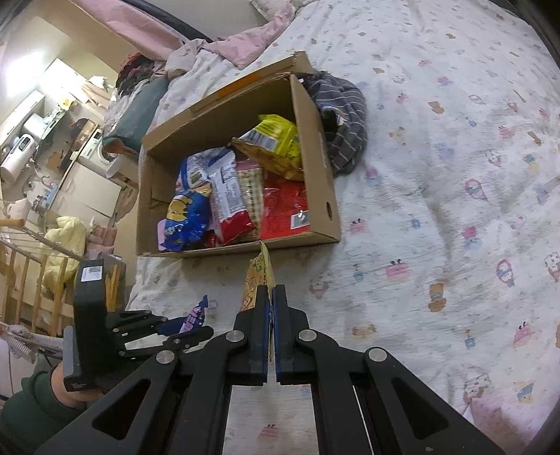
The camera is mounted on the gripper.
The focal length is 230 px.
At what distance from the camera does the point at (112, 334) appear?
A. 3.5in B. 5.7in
B. 5.7in

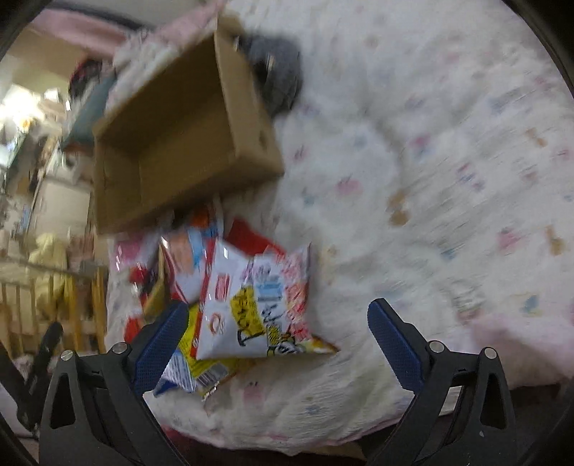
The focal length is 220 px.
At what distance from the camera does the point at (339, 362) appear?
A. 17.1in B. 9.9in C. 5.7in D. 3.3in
C. 5.7in

